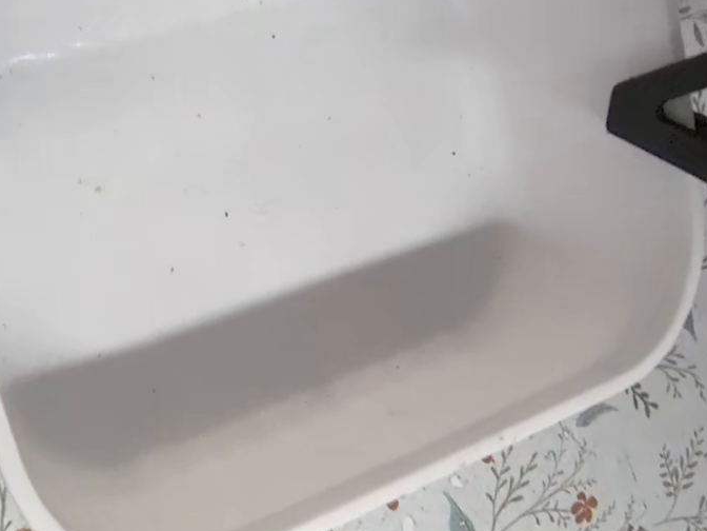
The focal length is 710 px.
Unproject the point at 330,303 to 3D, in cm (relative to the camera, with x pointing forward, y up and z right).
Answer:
(27.7, -1.4, -1.0)

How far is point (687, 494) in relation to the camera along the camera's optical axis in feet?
1.267

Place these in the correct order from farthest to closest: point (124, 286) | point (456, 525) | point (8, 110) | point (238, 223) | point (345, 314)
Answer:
point (456, 525)
point (345, 314)
point (238, 223)
point (124, 286)
point (8, 110)

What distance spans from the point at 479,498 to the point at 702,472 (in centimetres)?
12.7

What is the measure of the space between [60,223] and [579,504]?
0.254m

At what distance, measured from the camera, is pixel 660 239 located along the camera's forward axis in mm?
302

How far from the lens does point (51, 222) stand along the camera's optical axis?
211 millimetres

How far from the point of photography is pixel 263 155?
10.21 inches

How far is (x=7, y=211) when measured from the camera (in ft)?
0.674

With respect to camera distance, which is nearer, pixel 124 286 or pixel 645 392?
pixel 124 286

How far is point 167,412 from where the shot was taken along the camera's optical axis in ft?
0.779

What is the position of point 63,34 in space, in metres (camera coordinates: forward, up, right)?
(0.211, 0.068, -0.088)

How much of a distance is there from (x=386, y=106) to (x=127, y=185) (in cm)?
10.7

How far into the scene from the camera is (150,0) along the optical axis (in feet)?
0.746

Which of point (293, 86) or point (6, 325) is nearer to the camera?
point (6, 325)

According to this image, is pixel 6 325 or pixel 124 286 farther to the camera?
pixel 124 286

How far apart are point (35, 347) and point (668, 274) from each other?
0.222 meters

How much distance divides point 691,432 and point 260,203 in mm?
240

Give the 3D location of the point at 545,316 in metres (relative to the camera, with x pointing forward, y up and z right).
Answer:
(0.312, -0.020, 0.067)

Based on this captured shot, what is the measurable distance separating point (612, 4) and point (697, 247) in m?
0.086

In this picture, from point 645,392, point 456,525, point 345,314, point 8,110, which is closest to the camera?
point 8,110

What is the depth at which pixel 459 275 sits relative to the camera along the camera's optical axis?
0.311m

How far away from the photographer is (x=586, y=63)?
0.316 metres
